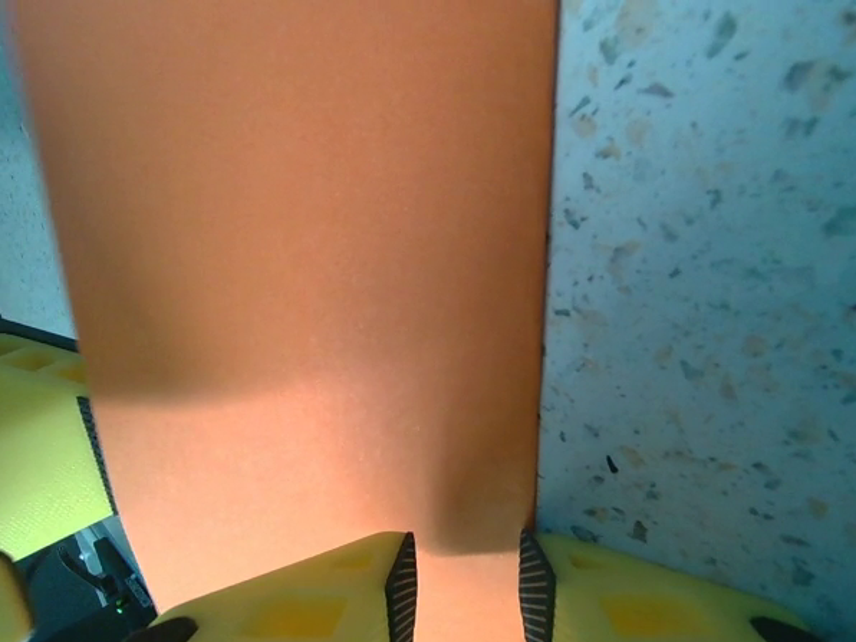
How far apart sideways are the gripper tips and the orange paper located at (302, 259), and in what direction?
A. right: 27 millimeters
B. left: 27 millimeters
B.
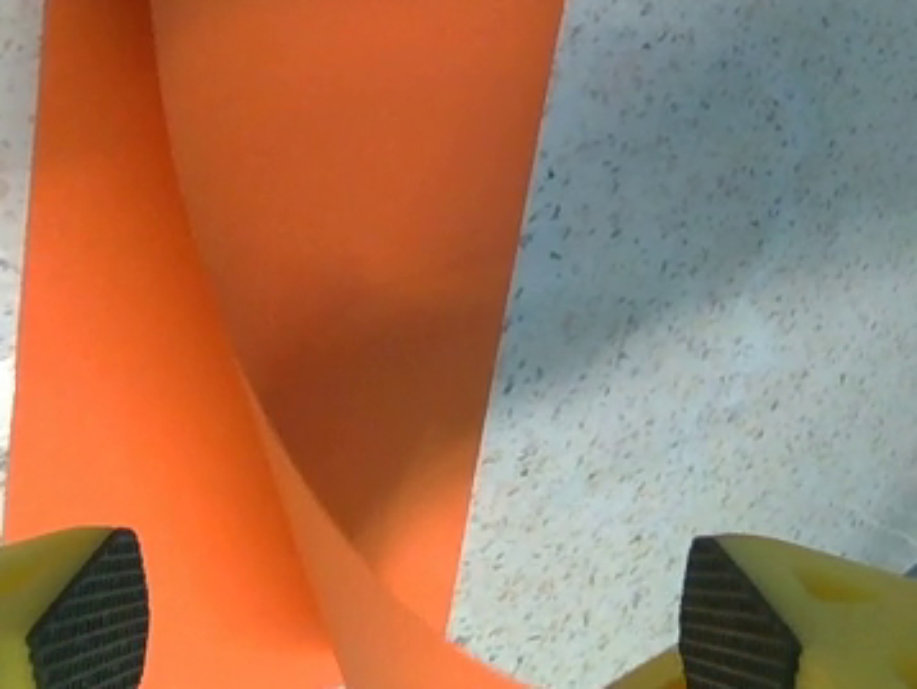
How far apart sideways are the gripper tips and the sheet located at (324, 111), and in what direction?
Left: 15 millimeters.
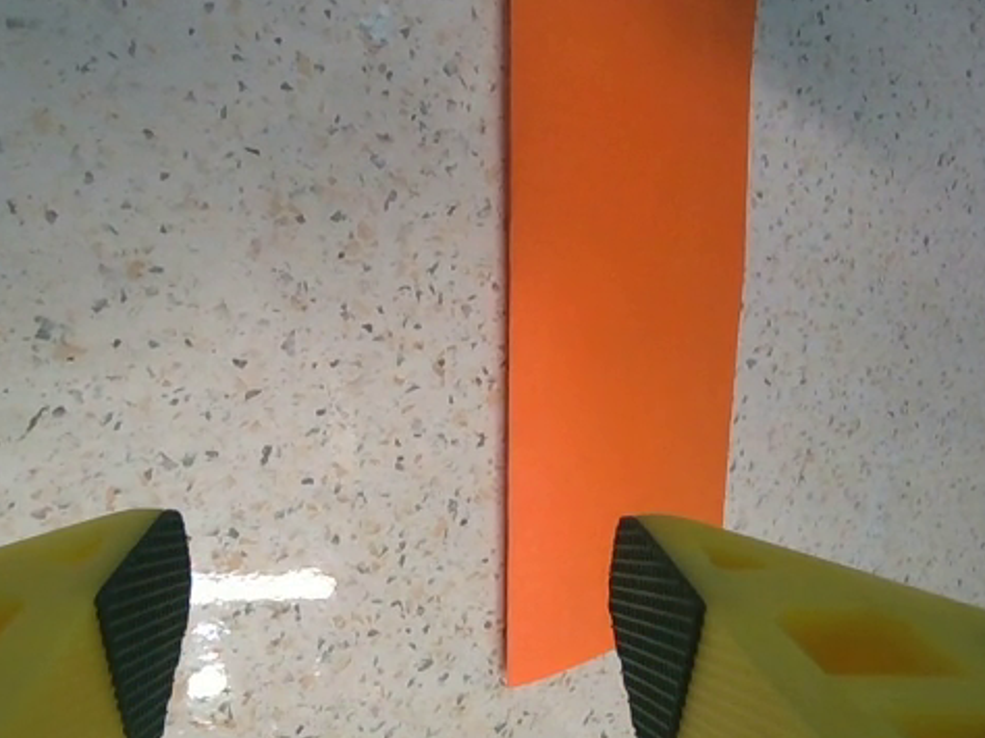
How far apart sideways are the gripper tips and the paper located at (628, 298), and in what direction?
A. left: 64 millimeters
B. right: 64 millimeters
B.
